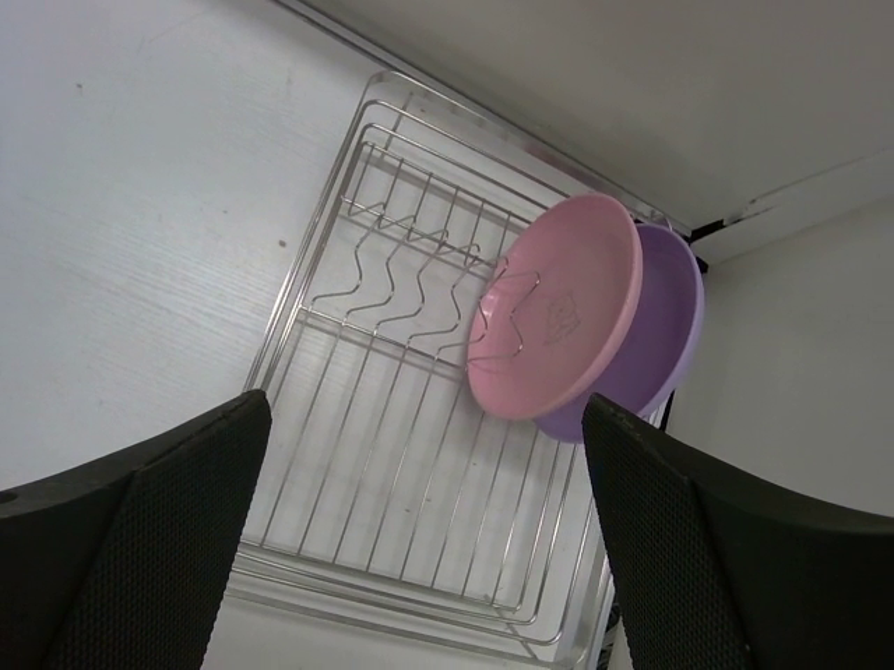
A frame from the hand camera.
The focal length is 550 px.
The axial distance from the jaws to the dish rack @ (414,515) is 11.1 centimetres.
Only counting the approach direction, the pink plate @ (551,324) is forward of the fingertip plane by 22.3 centimetres.
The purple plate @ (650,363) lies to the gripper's right.
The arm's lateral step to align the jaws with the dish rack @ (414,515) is 2.5 centimetres left.
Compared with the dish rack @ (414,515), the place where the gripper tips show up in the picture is higher.
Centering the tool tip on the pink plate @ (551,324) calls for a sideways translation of 9.2 centimetres right.
